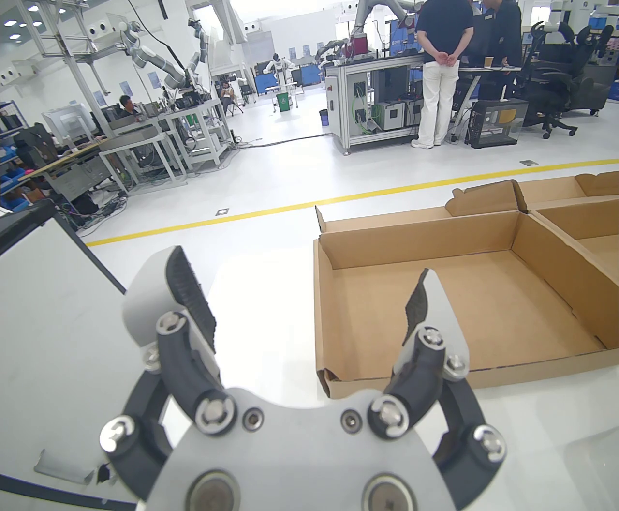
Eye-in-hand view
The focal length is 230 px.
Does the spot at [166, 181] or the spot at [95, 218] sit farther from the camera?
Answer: The spot at [166, 181].
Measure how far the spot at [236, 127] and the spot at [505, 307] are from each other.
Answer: 19.1 feet.
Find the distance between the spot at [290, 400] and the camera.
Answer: 0.9 feet.
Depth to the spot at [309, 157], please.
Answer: 10.2 feet.
